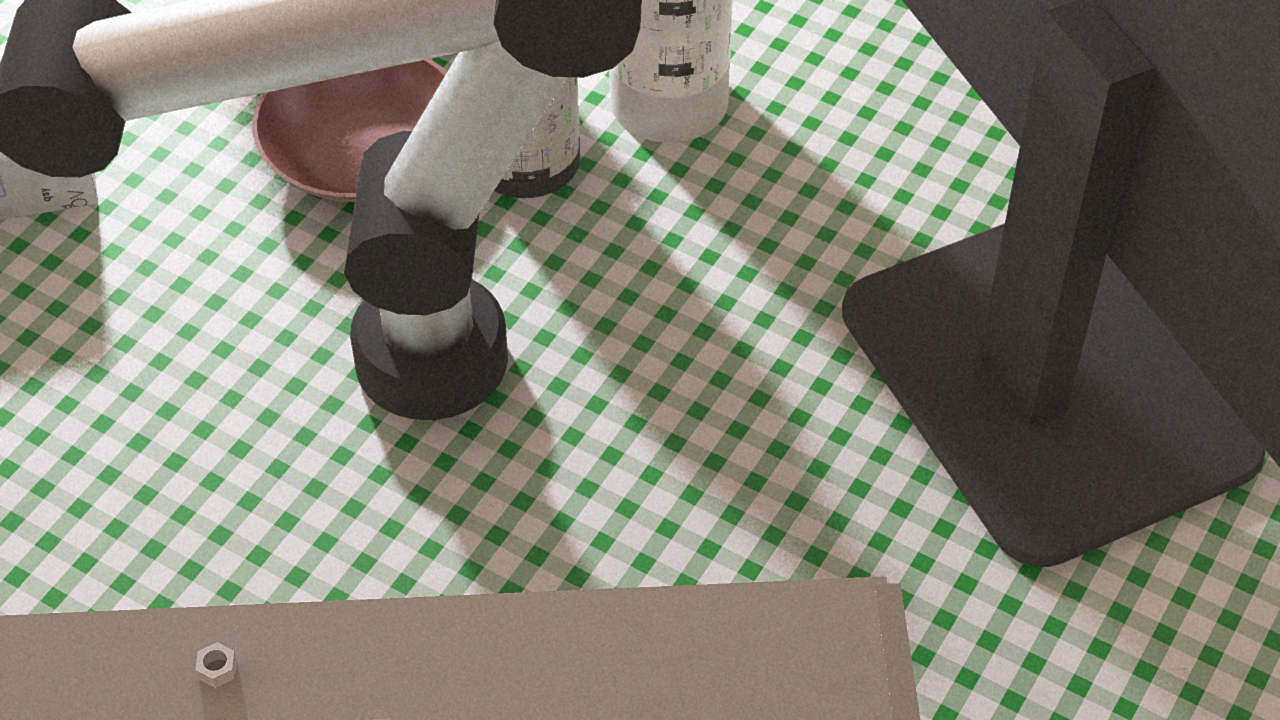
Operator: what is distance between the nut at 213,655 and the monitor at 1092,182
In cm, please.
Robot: 52.0
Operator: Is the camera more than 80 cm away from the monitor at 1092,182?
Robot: yes
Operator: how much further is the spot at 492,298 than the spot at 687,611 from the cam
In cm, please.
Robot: 47.5
